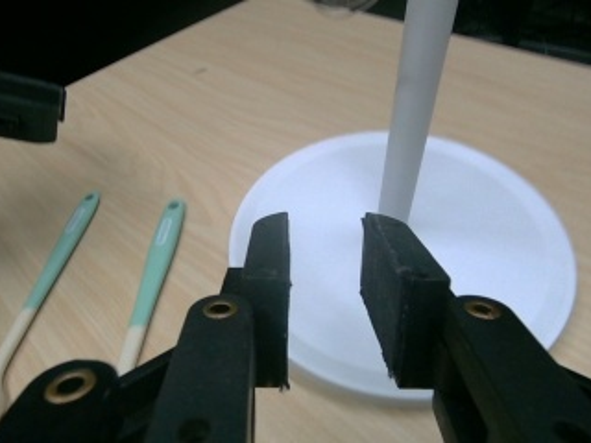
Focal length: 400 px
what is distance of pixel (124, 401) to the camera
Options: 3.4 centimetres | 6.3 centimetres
6.3 centimetres

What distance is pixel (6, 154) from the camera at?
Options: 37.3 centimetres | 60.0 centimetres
37.3 centimetres

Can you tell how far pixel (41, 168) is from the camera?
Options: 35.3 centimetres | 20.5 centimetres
35.3 centimetres

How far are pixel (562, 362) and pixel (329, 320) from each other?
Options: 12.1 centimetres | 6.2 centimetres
12.1 centimetres

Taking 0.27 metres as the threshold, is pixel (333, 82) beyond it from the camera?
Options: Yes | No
Yes

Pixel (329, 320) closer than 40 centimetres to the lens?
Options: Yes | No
Yes

